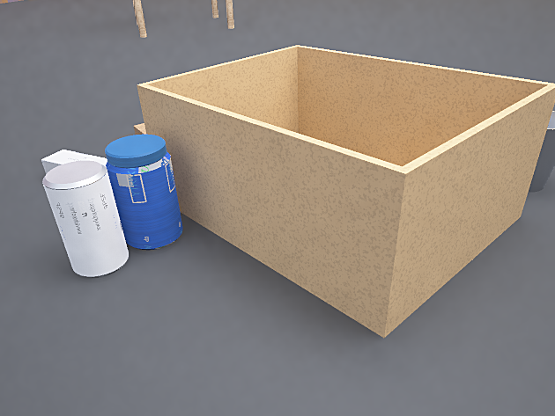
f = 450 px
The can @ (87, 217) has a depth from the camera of 47.4 cm.
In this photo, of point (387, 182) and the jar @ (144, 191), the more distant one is the jar @ (144, 191).
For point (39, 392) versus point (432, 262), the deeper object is point (432, 262).
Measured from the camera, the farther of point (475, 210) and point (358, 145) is point (358, 145).
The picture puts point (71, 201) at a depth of 46.1 cm.
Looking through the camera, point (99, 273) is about 50.9 cm away.
